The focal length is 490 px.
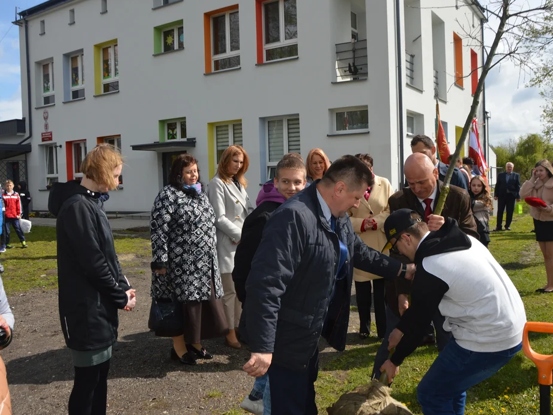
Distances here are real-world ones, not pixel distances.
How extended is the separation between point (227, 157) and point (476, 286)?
3317 mm

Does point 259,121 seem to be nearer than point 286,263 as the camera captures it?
No

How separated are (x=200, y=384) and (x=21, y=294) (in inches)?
202

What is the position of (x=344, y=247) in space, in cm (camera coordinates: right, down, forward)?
(44, 25, 314)

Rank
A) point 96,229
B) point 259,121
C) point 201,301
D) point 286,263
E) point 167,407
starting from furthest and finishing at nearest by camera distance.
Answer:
point 259,121 > point 201,301 > point 167,407 > point 96,229 > point 286,263

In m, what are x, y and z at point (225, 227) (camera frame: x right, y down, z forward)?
(-0.56, 0.22, 5.38)

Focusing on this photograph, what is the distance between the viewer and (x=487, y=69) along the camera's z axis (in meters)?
3.43

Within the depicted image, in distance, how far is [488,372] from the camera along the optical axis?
9.43 ft

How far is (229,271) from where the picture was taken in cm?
550

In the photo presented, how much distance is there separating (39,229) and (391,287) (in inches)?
624

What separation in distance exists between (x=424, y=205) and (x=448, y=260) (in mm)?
1566

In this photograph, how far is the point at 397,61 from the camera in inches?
541

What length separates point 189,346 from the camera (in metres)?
5.13

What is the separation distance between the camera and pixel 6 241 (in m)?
13.4

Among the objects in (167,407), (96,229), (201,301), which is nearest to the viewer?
(96,229)

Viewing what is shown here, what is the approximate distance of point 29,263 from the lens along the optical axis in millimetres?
10884

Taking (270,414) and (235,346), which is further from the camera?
(235,346)

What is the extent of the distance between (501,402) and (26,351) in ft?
16.3

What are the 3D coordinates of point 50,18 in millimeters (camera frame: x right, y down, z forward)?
(-9941, -8281, 21692)

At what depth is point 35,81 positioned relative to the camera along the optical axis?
22.4 metres

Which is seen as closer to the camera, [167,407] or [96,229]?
[96,229]

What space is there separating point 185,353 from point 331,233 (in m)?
2.81

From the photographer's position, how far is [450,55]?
18281mm
